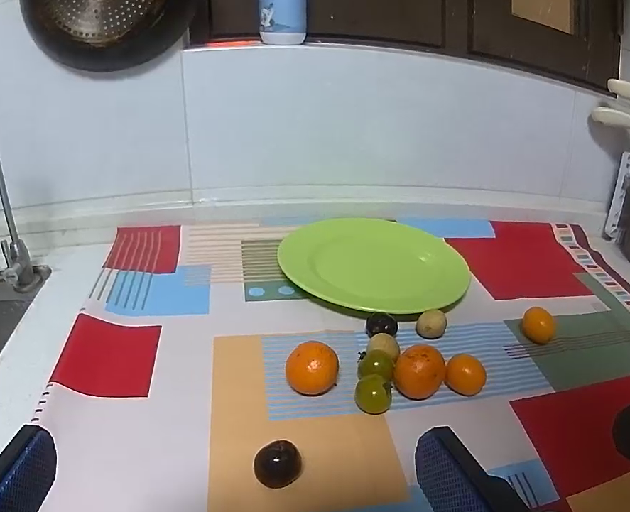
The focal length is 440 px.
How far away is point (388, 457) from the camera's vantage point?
27.1cm

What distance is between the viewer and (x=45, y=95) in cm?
45.4

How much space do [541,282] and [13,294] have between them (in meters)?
0.669

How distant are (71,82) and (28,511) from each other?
1.749 ft

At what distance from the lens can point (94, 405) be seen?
11.17 inches

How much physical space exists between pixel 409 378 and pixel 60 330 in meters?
0.323

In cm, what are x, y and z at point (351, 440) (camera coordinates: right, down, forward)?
(2.9, 12.6, 28.3)

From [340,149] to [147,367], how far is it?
37.4 centimetres

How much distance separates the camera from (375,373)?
0.321 metres

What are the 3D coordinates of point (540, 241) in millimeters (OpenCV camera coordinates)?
(349, -31, 611)

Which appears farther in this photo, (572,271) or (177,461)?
(572,271)

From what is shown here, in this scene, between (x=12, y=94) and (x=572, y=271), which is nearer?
(x=12, y=94)

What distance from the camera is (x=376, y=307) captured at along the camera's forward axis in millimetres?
403

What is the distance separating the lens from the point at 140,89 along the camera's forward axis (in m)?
0.482

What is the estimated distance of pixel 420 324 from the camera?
0.390 metres

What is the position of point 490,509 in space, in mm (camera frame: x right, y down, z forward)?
(37, 48, 71)

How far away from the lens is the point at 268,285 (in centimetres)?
46.1

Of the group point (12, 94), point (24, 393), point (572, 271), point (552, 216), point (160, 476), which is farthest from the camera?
point (552, 216)

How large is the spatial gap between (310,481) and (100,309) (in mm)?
263

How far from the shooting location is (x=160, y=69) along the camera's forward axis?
476 mm

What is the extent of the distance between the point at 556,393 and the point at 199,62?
51.9 cm

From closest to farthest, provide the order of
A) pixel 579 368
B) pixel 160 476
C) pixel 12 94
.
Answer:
pixel 160 476 → pixel 579 368 → pixel 12 94

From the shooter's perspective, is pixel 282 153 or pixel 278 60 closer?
pixel 278 60
